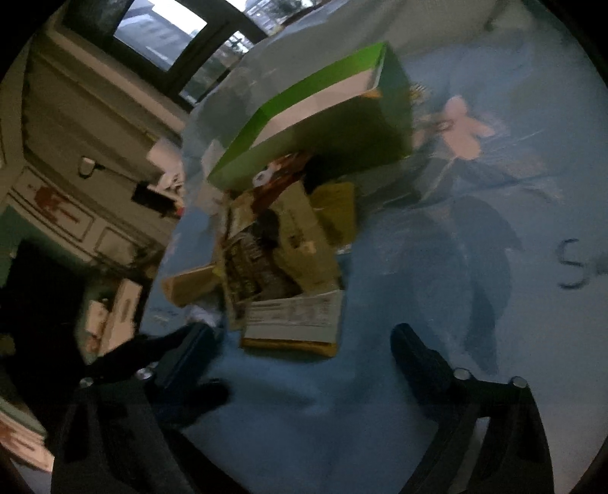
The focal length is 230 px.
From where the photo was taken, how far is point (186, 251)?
42.3 cm

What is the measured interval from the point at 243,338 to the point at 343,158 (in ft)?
0.590

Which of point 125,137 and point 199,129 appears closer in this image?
point 199,129

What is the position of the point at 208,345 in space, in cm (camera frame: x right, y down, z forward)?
(-4.2, 3.8, 9.3)

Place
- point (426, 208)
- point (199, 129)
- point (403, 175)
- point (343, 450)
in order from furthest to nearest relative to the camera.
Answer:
point (199, 129), point (403, 175), point (426, 208), point (343, 450)

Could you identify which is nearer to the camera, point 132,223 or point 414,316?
point 414,316

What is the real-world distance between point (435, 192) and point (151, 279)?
248.2cm

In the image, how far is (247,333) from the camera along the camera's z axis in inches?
7.07

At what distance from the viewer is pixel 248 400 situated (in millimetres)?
154

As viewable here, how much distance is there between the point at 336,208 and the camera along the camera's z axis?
0.188 metres

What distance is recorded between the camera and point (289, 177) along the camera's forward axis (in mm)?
204

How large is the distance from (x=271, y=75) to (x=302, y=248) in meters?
0.527

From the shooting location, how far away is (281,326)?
0.524 ft

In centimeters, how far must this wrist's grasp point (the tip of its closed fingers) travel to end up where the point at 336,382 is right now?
4.0

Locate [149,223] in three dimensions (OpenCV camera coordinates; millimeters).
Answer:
(-1459, -345, 1878)

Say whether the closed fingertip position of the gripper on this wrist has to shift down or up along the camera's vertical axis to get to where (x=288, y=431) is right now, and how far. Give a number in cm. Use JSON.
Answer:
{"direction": "down", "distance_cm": 7.3}

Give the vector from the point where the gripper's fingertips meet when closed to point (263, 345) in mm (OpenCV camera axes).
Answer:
(-30, 27, 37)

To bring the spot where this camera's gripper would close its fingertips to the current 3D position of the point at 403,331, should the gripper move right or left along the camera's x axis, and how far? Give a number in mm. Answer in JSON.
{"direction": "right", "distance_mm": 47}

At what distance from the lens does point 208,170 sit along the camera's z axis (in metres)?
0.363

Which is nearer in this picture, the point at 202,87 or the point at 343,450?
the point at 343,450

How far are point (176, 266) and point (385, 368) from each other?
433mm

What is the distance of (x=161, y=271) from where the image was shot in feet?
1.619

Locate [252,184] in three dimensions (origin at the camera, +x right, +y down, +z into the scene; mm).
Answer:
(-64, -95, 283)

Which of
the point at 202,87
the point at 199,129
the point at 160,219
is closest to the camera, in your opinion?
the point at 199,129

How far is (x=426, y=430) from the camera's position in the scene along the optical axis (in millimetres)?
77

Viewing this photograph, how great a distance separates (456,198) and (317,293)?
11.5 cm

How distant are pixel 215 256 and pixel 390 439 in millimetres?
286
